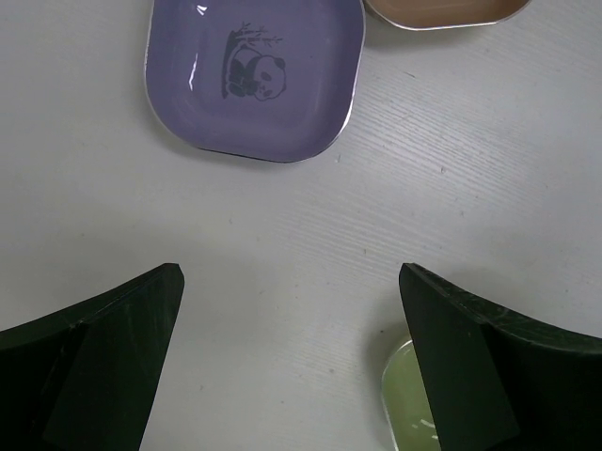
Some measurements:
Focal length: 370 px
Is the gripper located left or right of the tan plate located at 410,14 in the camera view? left
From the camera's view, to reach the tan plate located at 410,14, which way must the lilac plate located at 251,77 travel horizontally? right
